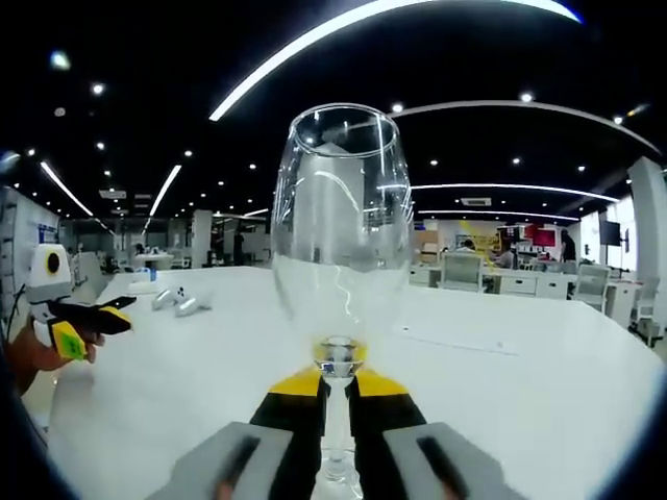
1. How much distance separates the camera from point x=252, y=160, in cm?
392.8cm.
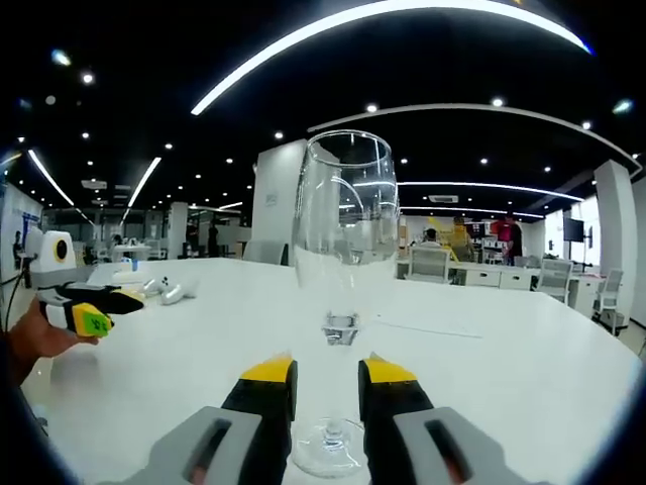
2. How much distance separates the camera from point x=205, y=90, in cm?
182.7cm.
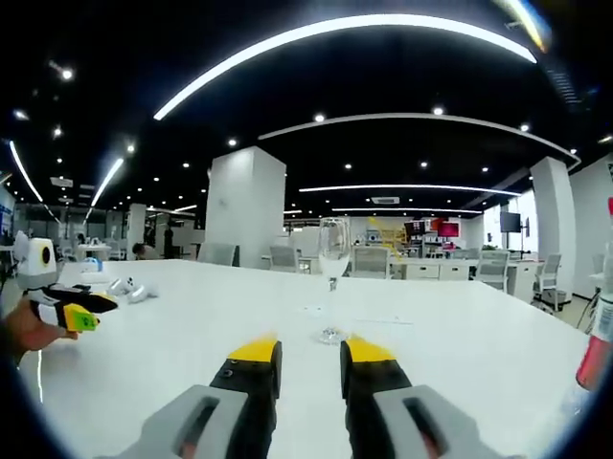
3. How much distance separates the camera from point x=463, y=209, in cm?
470.0cm.
